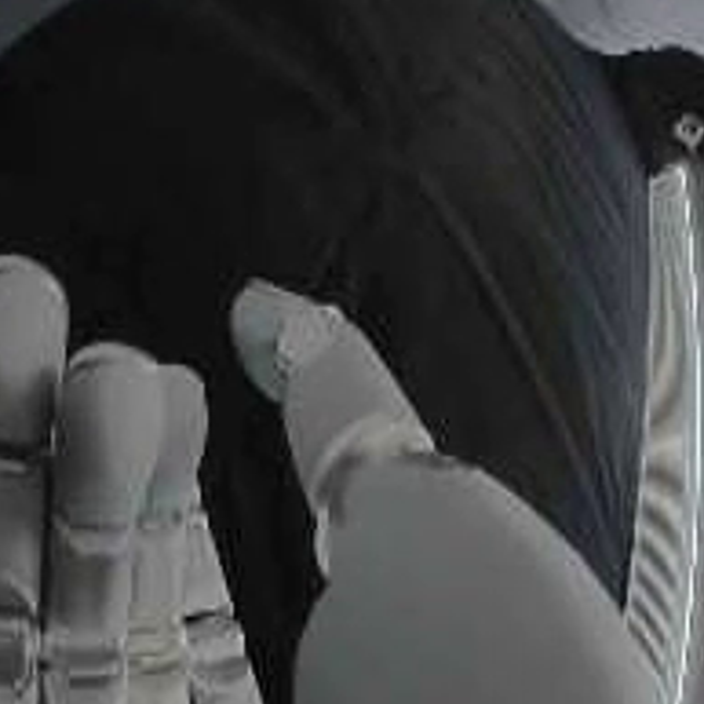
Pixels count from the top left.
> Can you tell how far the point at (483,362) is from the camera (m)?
About 1.011 m from the camera.
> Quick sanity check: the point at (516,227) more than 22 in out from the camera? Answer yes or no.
Yes.
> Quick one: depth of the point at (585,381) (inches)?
Somewhere near 52.5 in.
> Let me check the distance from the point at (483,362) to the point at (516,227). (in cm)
About 38.4 cm, straight-line.
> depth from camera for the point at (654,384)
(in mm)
1709 mm or so.
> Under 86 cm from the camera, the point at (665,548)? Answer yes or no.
No.
